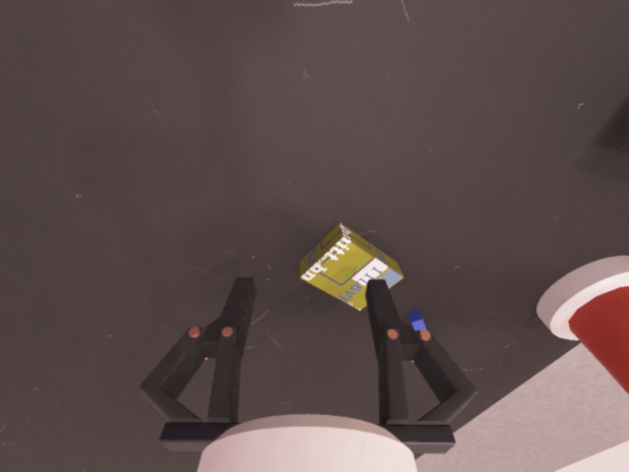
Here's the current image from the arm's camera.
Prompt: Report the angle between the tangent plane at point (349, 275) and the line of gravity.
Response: ~90°

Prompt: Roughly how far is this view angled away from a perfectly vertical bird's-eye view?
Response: ~36°

